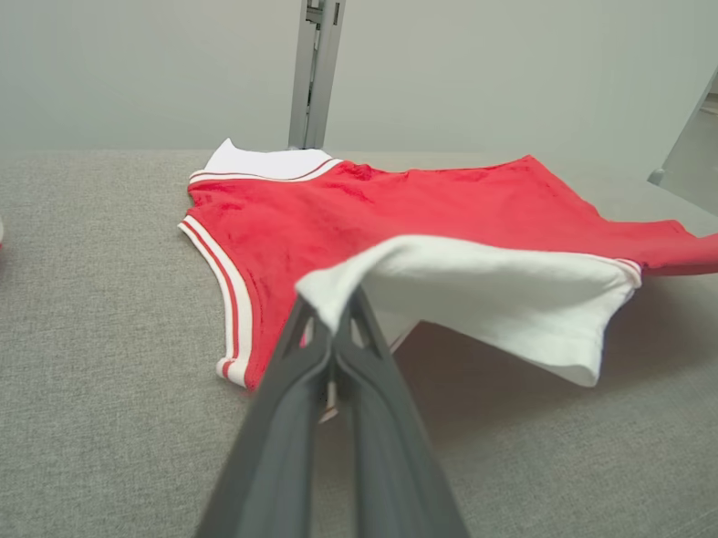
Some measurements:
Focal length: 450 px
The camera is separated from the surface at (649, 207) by 22.8 inches.
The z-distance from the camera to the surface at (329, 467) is 8.3 inches.
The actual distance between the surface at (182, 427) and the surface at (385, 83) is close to 32.0 inches.
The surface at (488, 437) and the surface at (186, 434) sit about 6.3 inches from each other.
